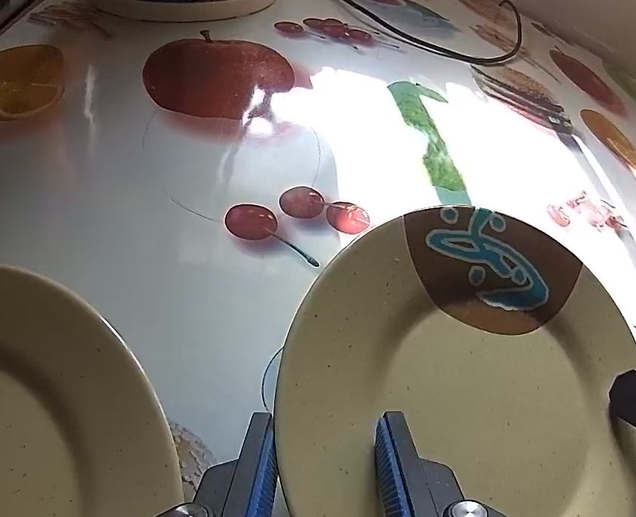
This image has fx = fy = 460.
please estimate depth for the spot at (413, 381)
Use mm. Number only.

135

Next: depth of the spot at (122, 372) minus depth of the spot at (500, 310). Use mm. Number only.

-32

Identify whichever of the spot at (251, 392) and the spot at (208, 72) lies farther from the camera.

spot at (208, 72)

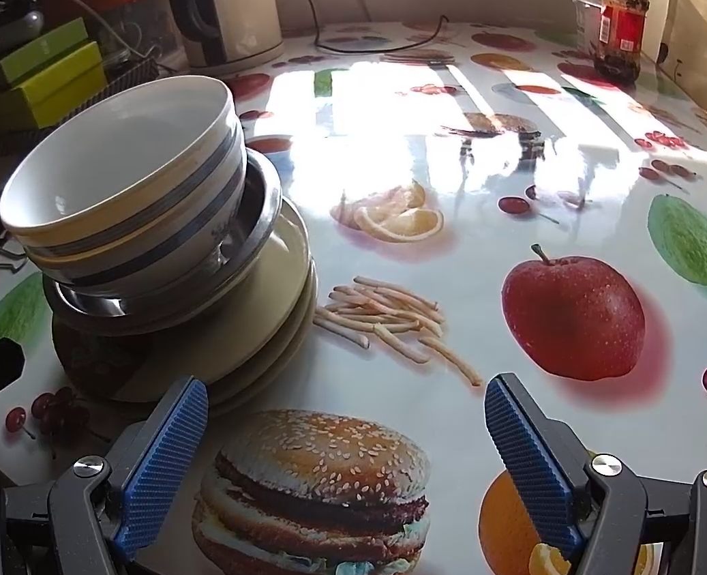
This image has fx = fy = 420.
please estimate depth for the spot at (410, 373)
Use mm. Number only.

188

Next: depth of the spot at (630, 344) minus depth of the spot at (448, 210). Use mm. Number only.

-81

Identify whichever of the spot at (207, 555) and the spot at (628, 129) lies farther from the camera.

spot at (628, 129)

